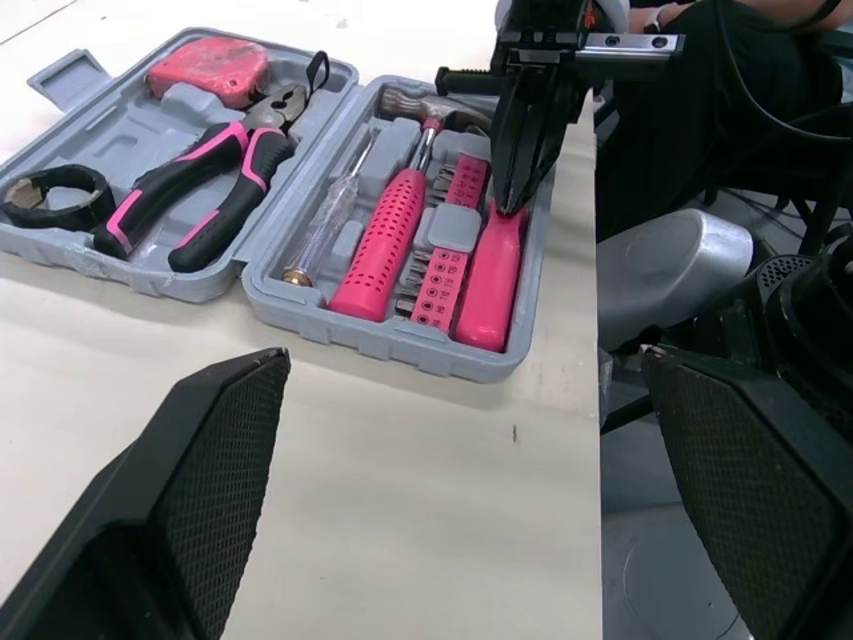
Planning a pinch grasp: is the spare handle at (492, 282) narrower than the 32 mm finger gap? Yes or no?
Answer: yes
What distance separates the spare handle at (492, 282) from the camera? No need to be exact. Answer in a sentence.
Answer: The camera is 227 mm from the spare handle at (492, 282).
The spare handle at (492, 282) to the screwdriver at (333, 214), how far? No need to be exact. Tell me briefly.
Answer: approx 84 mm
